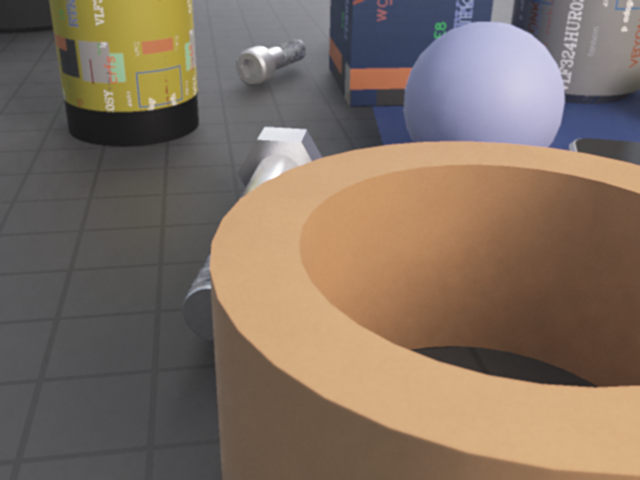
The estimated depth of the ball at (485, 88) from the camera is 24 cm.
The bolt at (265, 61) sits 38 cm from the camera.
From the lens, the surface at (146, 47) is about 29 cm away.
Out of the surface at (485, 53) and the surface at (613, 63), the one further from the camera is the surface at (613, 63).
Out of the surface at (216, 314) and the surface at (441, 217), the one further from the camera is the surface at (441, 217).
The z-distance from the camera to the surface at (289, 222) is 13 cm.
